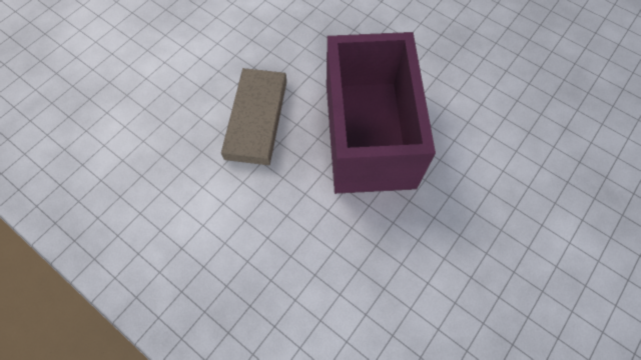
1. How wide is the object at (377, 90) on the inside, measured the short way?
1.7 in.
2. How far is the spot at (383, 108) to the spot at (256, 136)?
3.7 in.
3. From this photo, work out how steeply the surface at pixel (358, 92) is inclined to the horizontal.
0°.
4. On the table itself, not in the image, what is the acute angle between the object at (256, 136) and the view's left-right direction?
82°.
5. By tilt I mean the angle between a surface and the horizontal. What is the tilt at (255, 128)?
0°.
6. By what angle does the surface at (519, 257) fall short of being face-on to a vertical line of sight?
0°.
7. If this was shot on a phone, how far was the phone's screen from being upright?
66°.
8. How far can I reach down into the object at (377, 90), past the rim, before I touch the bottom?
1.8 in.
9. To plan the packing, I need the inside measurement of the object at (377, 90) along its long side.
3.0 in.
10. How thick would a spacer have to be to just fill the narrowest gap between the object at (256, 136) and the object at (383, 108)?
1.2 in.
